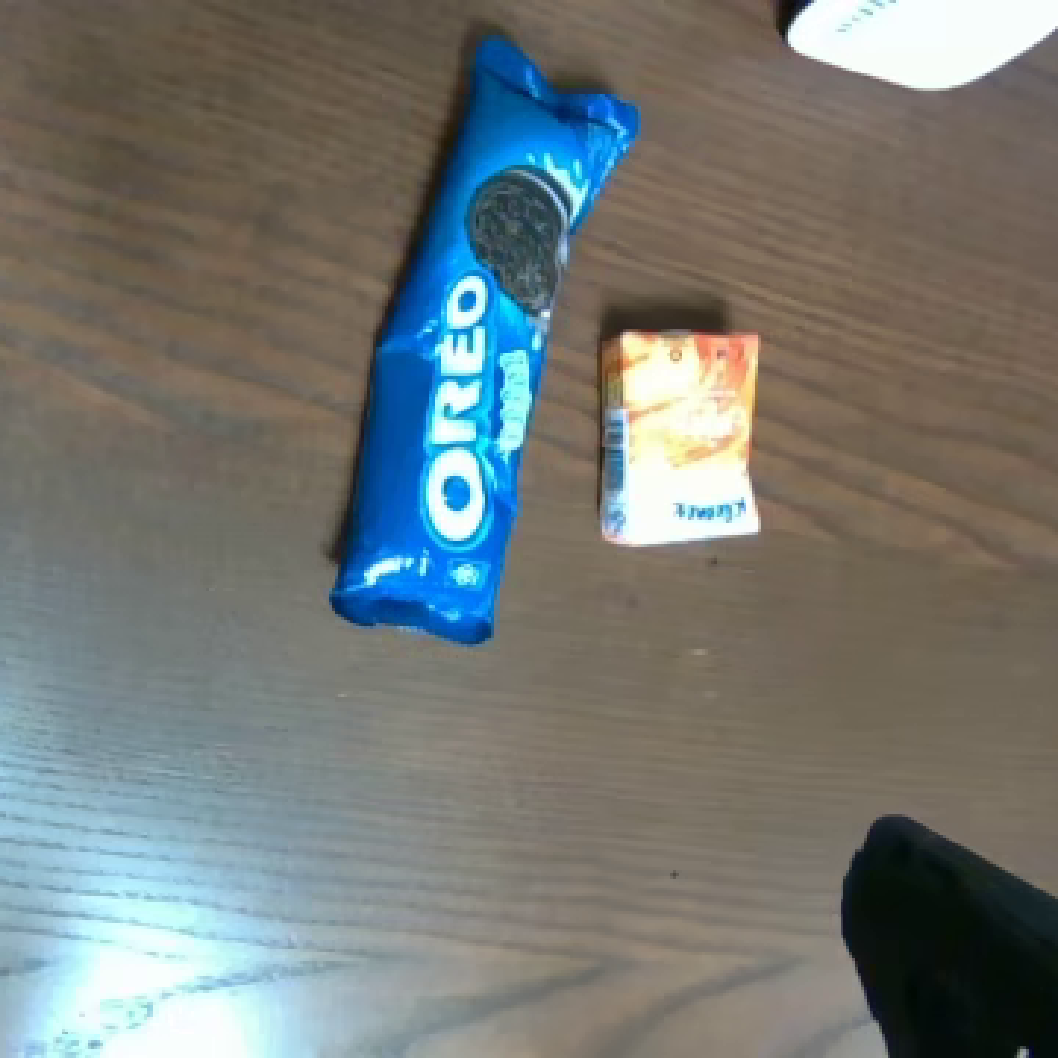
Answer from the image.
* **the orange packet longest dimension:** 7.2 centimeters
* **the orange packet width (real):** 5.1 centimeters
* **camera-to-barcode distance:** 33.8 centimeters
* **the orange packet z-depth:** 33.1 centimeters
